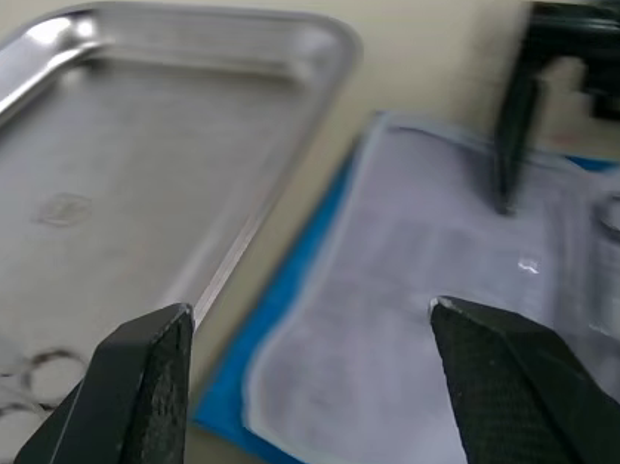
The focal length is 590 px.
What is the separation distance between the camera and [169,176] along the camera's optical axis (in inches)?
10.68

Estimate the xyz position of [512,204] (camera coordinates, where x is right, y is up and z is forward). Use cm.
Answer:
(7.4, 1.0, 22.0)

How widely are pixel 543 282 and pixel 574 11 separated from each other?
105 millimetres

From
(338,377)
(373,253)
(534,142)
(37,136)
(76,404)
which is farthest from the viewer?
(37,136)

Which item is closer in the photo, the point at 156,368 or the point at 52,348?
the point at 156,368

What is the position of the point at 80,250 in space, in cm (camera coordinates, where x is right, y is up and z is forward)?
(-9.8, -0.8, 24.1)

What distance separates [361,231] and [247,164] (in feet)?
0.276

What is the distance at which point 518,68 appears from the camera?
0.779ft

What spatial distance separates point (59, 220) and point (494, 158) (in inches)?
7.38

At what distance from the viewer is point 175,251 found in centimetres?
23.4

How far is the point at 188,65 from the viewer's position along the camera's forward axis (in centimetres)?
34.3

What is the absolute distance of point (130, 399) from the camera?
0.064 meters

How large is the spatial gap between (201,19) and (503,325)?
28.8 cm

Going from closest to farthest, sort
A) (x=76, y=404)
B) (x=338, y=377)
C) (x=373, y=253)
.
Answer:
(x=76, y=404)
(x=338, y=377)
(x=373, y=253)

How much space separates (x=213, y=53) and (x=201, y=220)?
12.9 centimetres

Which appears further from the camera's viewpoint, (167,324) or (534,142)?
(534,142)

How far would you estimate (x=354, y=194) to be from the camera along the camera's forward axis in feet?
0.723

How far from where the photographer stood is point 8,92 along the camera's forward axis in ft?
1.036

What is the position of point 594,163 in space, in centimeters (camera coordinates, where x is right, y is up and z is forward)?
(11.3, 2.7, 24.4)

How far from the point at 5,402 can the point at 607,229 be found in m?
0.218

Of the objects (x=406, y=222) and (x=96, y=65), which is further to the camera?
(x=96, y=65)

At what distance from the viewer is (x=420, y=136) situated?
0.806 ft

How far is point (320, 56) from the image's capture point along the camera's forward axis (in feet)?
1.020
